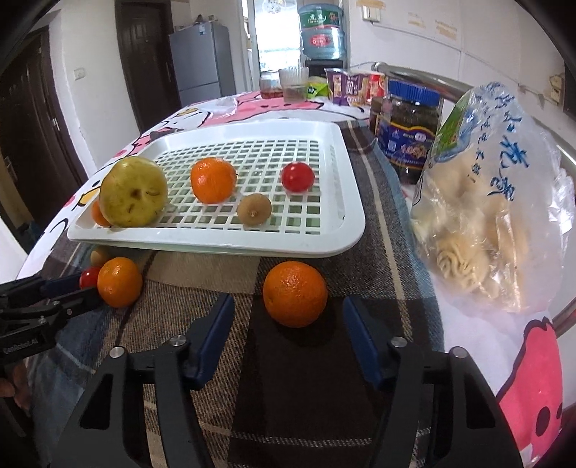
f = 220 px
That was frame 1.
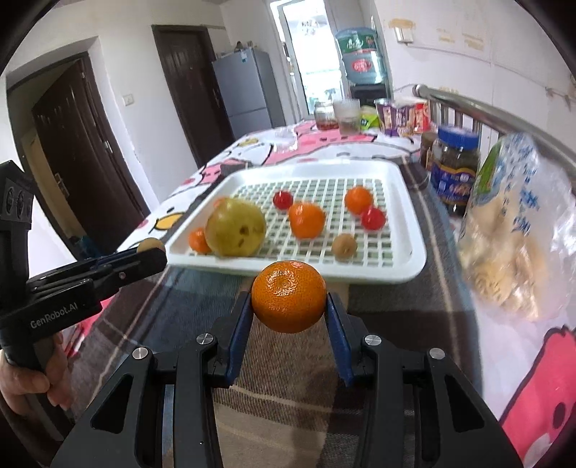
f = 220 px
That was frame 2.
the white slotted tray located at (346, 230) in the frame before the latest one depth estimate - 136 millimeters.
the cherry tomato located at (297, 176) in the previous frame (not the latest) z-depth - 189 millimeters.
